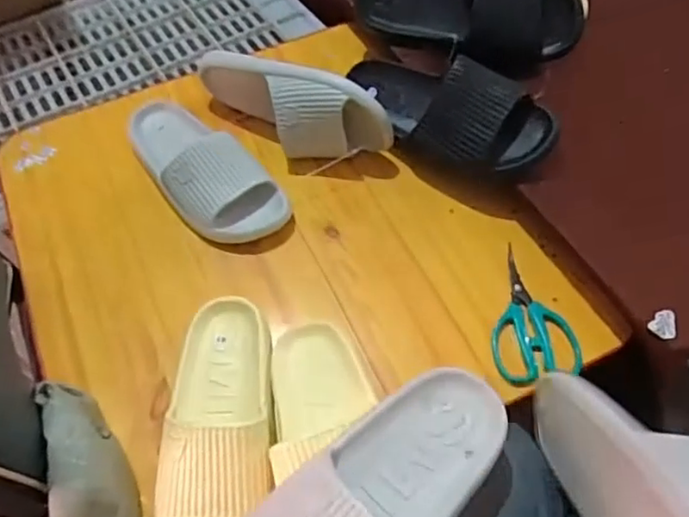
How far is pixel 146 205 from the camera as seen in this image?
0.762m

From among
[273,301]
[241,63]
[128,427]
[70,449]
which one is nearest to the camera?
[70,449]

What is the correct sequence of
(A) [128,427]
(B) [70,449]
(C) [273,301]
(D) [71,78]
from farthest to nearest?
(D) [71,78]
(C) [273,301]
(A) [128,427]
(B) [70,449]

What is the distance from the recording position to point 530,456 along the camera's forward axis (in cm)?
55.2

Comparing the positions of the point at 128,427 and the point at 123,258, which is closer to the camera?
the point at 128,427

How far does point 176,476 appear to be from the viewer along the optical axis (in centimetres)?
52.7

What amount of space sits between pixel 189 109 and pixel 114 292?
10.74 inches

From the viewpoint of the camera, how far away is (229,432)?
20.78 inches

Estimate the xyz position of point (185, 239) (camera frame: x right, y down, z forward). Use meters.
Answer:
(-0.184, -0.022, 0.720)

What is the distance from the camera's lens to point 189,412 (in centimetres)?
57.9

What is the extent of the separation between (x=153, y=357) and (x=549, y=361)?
0.405m

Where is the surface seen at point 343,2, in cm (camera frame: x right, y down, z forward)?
(-0.2, -39.2, 94.9)

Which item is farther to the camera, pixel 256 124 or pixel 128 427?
pixel 256 124

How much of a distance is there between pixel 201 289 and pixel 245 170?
0.145m

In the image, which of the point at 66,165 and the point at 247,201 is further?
the point at 66,165

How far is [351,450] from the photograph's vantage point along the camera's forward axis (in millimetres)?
470

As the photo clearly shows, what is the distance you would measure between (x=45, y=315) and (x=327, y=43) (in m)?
0.545

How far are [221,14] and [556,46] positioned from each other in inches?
21.99

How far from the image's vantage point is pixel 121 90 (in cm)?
93.5

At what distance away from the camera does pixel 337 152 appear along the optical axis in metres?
0.737

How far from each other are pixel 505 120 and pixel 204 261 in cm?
37.2

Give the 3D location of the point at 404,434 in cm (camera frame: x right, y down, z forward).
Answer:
(4.7, 13.7, 48.4)

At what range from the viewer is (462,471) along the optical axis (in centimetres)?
46.3
